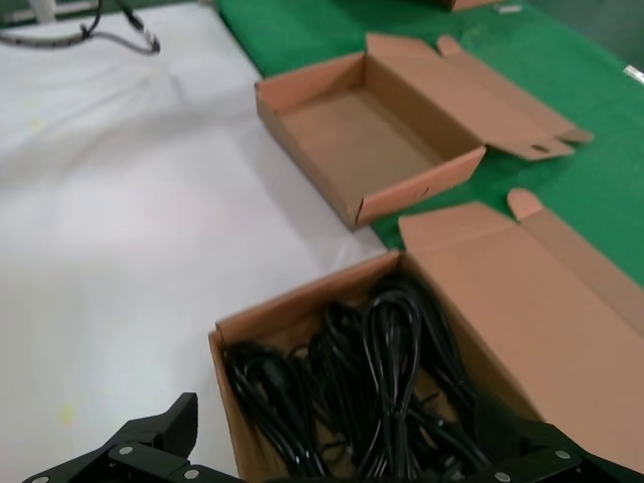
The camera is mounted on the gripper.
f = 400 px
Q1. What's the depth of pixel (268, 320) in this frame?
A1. 334 mm

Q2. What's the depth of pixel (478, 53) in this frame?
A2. 676 mm

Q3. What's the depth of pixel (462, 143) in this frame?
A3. 479 mm

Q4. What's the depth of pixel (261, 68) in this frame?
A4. 639 mm

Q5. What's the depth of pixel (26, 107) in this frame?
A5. 574 mm

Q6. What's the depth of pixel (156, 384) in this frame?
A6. 335 mm

